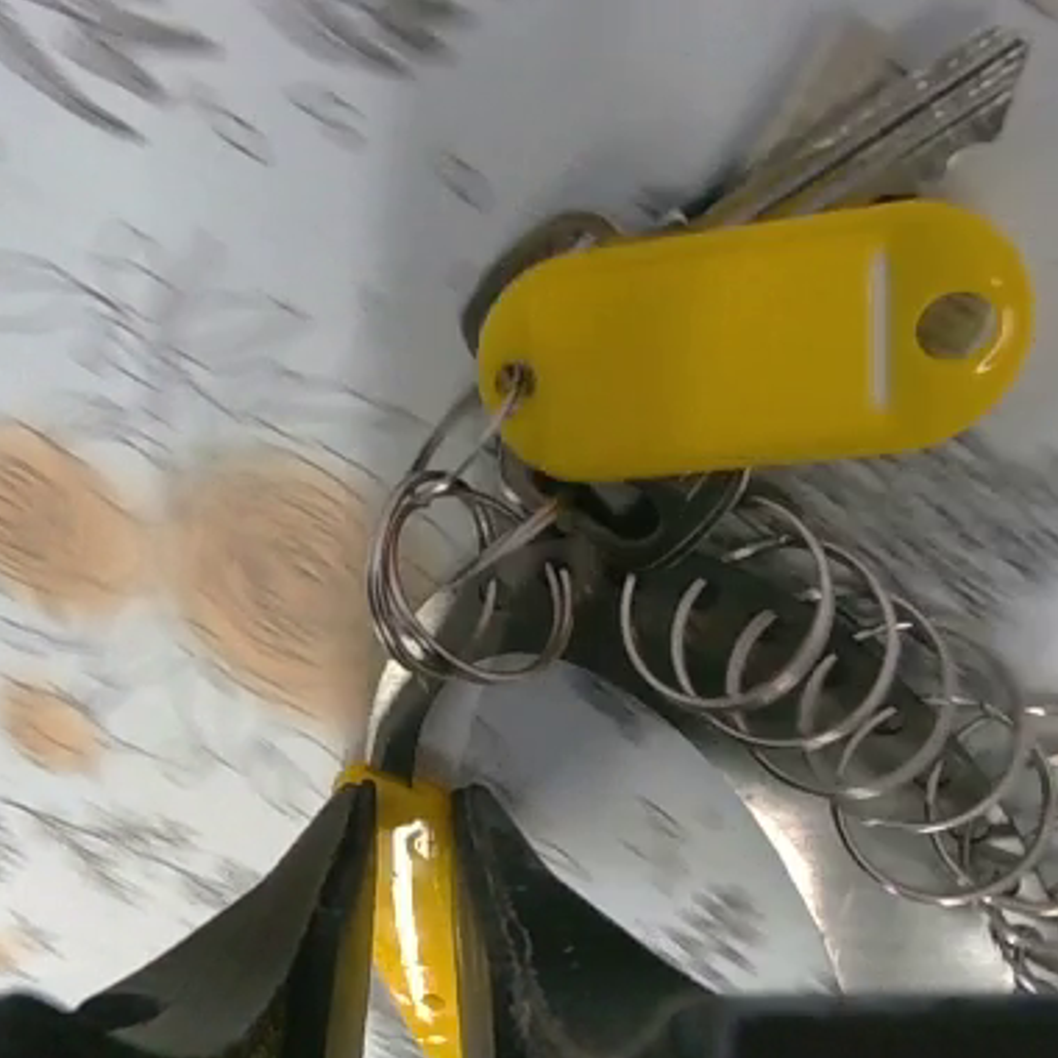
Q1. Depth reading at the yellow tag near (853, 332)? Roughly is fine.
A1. approximately 4 in

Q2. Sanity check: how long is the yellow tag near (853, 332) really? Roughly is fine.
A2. approximately 2 in

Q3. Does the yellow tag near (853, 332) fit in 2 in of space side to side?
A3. yes

